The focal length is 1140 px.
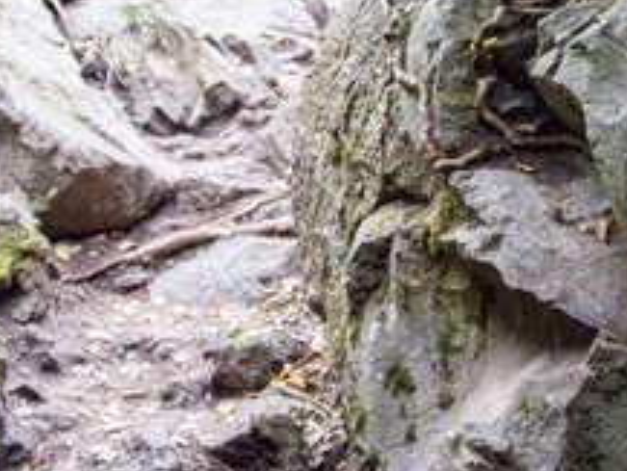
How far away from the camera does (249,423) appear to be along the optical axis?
5.49 meters

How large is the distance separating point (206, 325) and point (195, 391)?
0.80 metres

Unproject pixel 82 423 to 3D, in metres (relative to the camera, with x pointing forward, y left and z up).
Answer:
(5.85, 1.14, -0.91)

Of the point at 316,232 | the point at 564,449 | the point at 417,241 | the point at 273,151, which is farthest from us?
the point at 273,151

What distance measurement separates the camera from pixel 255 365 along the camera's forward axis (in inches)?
236

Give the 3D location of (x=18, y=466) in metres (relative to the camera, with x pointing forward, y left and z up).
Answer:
(5.45, 1.34, -1.04)

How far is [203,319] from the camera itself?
22.8 ft

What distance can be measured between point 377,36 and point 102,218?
2892 millimetres

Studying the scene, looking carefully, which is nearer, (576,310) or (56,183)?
(576,310)

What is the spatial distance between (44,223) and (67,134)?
0.61 meters

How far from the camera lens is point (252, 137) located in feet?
31.3

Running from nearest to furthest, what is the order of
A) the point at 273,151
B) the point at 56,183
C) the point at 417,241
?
the point at 417,241, the point at 56,183, the point at 273,151

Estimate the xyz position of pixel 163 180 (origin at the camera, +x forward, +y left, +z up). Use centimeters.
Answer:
(817, 106, 40)

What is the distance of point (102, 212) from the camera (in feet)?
25.4

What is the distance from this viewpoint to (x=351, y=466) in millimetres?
5248

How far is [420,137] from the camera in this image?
461 cm

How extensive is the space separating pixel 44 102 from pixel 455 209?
172 inches

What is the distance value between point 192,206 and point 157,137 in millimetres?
1513

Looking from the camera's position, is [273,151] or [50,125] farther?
[273,151]

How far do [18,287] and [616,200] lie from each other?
164 inches

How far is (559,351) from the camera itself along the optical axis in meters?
3.94

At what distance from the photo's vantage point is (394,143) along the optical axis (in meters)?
4.97

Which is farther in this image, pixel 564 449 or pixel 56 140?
pixel 56 140
